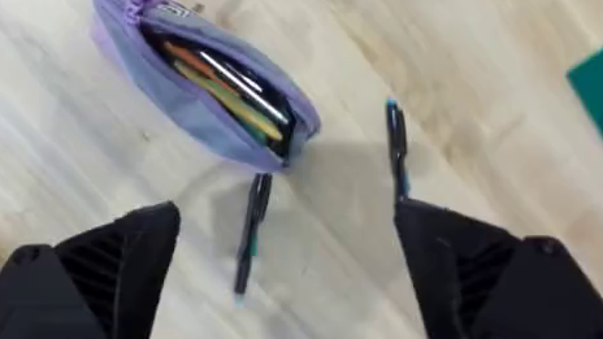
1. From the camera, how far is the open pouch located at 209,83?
381 mm
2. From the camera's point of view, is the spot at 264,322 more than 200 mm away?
yes
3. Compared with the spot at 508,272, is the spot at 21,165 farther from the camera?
yes
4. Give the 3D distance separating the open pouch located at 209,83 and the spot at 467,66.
254 mm
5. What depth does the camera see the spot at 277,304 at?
476 mm
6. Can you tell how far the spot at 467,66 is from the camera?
473 mm
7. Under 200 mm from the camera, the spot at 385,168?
no
